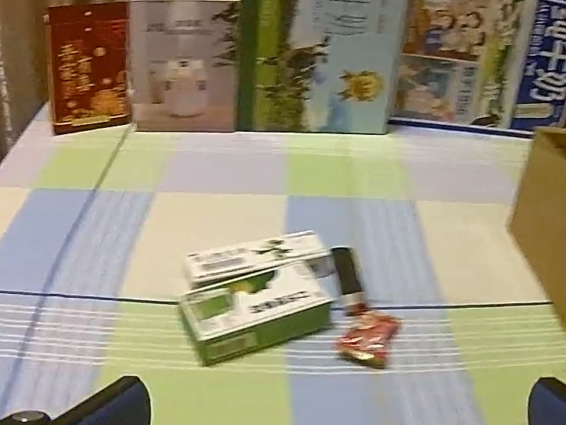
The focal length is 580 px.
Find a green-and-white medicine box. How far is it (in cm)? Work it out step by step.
Position in the image: (279, 304)
Endpoints: (187, 331), (324, 289)
Apparent size = sqrt((324 - 187)^2 + (331 - 289)^2) = 143 px
Actual size: about 11.7 cm
Distance = focal length * actual size / apparent size = 580 * 11.7 / 143 = 47.5 cm
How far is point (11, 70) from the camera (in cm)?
146.2
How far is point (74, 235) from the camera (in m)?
0.542
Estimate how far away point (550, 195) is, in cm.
53.5
